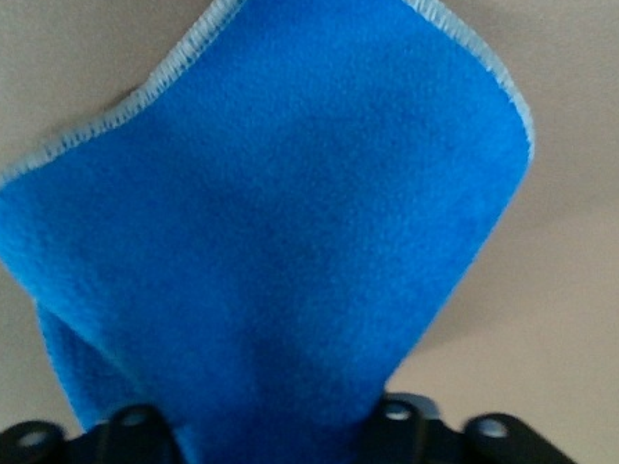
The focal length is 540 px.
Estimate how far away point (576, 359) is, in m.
0.217
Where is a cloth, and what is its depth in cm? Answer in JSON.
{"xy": [273, 237], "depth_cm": 12.7}
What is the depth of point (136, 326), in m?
0.118
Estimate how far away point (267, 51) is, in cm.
13.4
